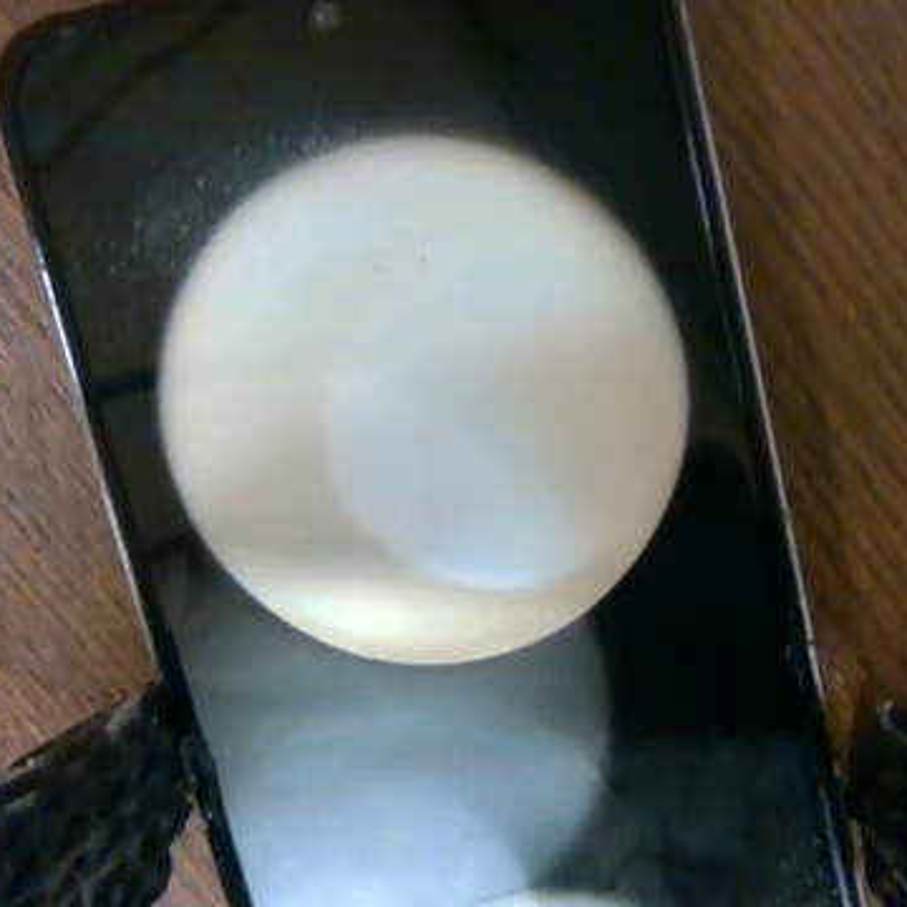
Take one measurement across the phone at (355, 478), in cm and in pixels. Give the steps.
True span ≈ 7.1 cm
Edge pixels: (117, 526), (762, 397)
Apparent span = sqrt((762 - 117)^2 + (526 - 397)^2) = 658 px
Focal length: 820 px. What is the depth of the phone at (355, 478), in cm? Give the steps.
Distance = focal length * true span / apparent span = 820 * 7.1 / 658 = 8.8 cm
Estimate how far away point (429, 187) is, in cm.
7.6
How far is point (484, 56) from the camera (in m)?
0.076
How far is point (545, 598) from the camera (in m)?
0.082
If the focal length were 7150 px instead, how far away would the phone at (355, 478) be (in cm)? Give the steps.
Distance = focal length * true span / apparent span = 7150 * 7.1 / 658 = 77.2 cm
